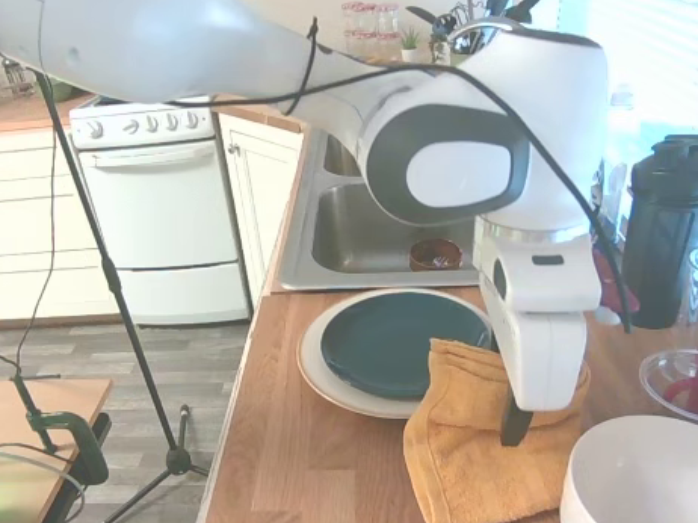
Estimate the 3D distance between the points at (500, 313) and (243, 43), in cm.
30.1
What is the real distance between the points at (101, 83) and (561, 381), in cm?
36.8
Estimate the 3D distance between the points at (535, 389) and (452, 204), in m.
0.15
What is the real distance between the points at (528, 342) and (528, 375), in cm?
2.5
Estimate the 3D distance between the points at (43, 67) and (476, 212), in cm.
30.0
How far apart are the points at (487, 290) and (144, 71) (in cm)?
36.7
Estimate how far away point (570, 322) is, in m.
0.41
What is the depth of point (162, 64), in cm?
36.3
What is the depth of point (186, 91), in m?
0.40
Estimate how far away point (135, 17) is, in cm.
33.7
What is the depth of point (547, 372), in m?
0.41
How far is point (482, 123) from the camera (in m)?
0.38
